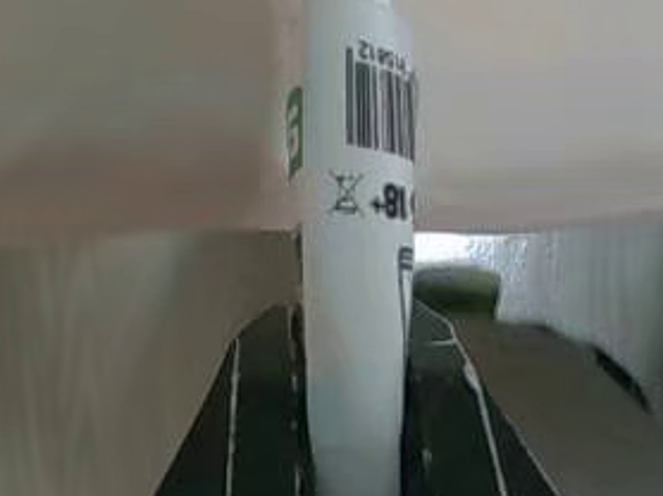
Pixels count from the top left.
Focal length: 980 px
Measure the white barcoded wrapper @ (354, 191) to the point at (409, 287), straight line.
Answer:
Roughly 0.010 m in a straight line.
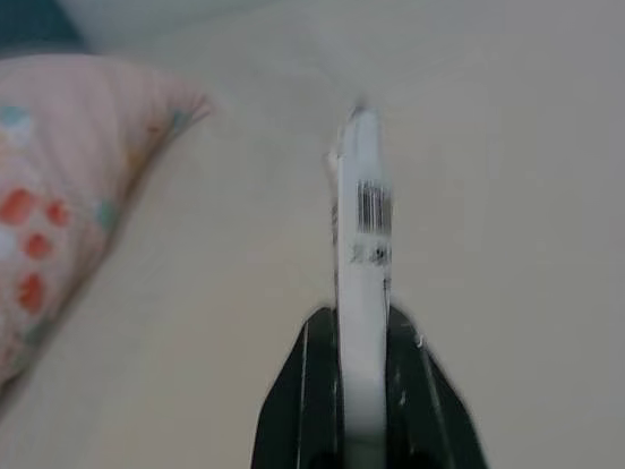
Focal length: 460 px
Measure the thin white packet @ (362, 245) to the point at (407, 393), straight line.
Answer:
Roughly 0.032 m in a straight line.
